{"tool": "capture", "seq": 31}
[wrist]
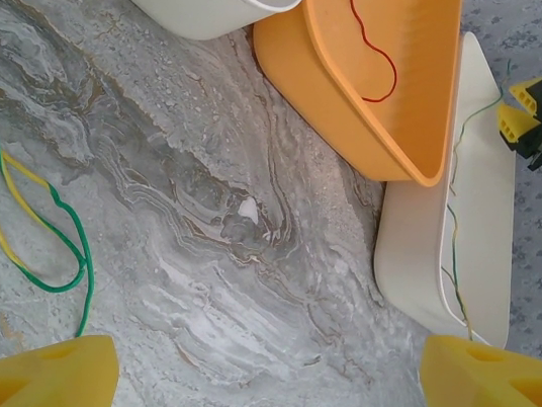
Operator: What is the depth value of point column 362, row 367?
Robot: 40.1 cm.
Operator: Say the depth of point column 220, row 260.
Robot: 27.7 cm.
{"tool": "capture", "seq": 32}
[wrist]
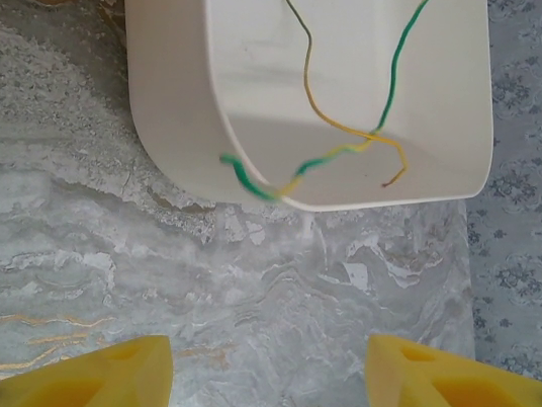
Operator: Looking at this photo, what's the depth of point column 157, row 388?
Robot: 8.2 cm.
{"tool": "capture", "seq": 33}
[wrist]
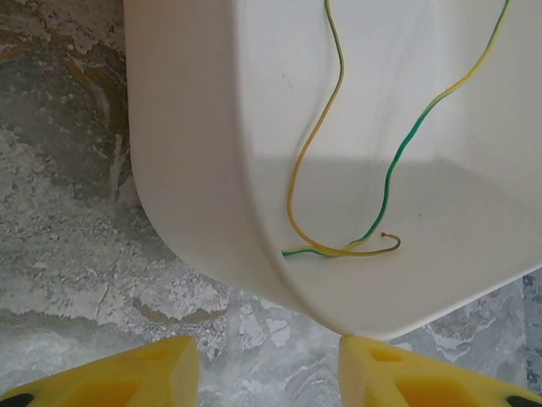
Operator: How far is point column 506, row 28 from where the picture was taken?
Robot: 26.4 cm.
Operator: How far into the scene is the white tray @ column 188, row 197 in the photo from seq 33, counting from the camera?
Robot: 10.0 cm.
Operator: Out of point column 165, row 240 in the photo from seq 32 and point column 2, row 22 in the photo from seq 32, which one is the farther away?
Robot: Point column 165, row 240 in the photo from seq 32.
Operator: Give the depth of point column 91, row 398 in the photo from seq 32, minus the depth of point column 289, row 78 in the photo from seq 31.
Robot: -23.9 cm.
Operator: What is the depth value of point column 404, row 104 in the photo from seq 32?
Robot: 34.3 cm.
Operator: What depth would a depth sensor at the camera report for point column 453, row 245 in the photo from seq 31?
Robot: 60.7 cm.
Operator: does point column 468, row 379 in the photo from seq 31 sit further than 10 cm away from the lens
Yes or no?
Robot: No.
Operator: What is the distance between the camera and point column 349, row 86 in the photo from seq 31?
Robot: 28.4 cm.
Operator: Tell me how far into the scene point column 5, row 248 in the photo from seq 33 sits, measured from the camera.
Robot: 11.1 cm.
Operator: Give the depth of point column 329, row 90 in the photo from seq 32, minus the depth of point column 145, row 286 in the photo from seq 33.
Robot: 14.6 cm.
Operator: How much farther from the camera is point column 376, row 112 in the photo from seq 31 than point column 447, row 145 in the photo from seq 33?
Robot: 17.8 cm.
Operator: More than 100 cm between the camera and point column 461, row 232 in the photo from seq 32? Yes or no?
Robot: No.
